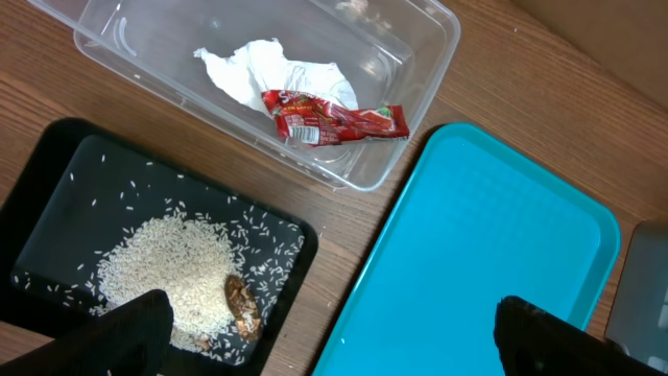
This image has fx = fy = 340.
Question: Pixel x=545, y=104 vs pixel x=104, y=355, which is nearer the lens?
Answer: pixel x=104, y=355

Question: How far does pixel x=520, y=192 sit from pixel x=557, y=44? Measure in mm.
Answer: 206

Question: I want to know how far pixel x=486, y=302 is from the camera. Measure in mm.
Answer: 419

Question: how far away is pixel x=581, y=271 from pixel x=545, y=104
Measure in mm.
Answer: 226

